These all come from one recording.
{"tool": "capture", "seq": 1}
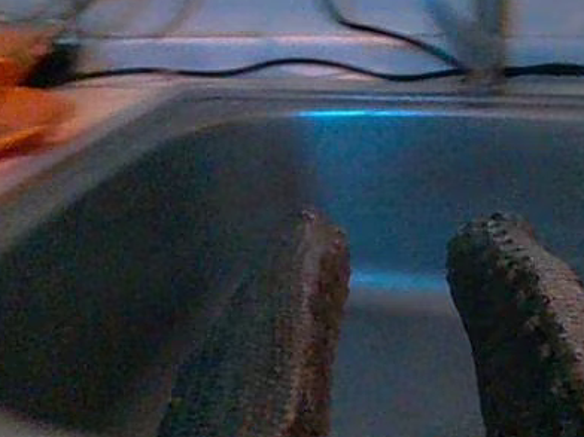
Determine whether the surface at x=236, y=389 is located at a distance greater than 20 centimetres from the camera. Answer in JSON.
{"answer": false}
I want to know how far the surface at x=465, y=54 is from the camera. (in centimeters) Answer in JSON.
{"answer_cm": 48.1}
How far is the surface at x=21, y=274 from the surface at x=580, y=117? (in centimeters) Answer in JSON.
{"answer_cm": 36.7}
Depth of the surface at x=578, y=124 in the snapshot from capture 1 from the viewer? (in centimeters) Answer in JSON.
{"answer_cm": 41.0}
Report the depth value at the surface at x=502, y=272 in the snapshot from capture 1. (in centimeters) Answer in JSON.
{"answer_cm": 8.2}
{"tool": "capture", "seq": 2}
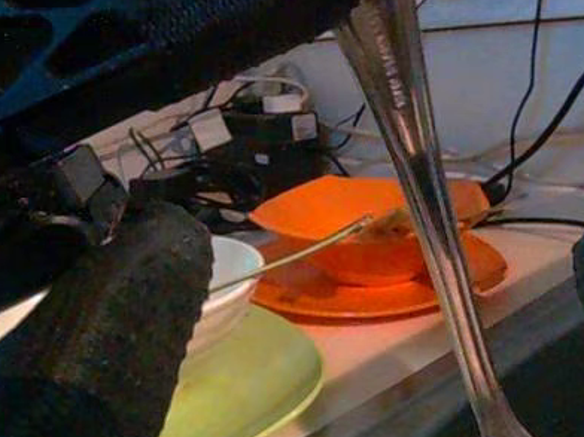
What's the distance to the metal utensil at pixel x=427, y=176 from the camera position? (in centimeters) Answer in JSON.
{"answer_cm": 10.2}
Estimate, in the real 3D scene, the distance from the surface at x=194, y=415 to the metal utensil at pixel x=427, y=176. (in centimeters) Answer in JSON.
{"answer_cm": 23.3}
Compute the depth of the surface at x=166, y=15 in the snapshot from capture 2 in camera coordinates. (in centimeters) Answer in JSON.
{"answer_cm": 7.6}
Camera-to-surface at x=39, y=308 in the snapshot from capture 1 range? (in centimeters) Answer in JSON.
{"answer_cm": 30.9}
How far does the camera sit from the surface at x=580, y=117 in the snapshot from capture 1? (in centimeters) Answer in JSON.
{"answer_cm": 41.0}
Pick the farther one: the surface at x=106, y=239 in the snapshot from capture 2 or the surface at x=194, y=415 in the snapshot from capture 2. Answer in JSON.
{"answer": "surface at x=194, y=415 in the snapshot from capture 2"}
